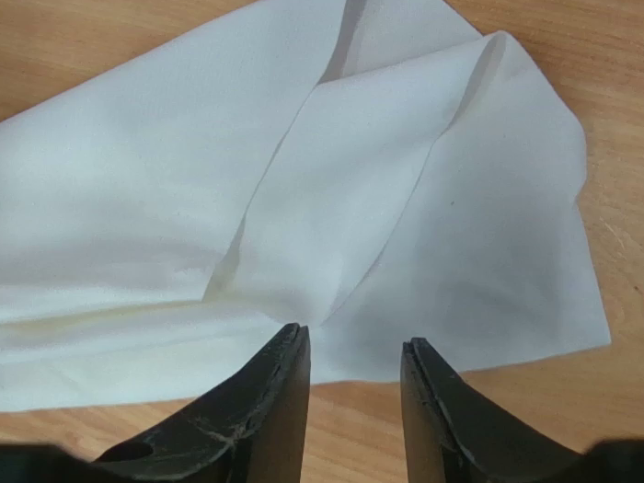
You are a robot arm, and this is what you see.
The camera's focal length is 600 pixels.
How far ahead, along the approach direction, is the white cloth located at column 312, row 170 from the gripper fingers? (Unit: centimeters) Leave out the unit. 4.1
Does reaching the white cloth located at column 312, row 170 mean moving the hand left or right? left
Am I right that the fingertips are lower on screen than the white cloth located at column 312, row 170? yes
